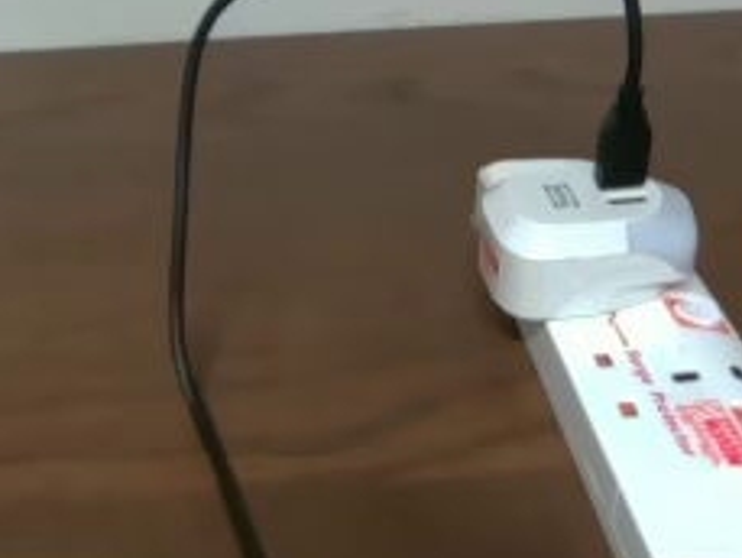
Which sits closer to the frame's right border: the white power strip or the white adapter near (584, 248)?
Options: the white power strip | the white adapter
the white power strip
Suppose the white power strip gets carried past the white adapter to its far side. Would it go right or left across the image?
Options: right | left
left
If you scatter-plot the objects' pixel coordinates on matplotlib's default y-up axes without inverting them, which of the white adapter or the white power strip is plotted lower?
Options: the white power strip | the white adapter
the white adapter
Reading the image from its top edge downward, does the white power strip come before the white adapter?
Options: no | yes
no
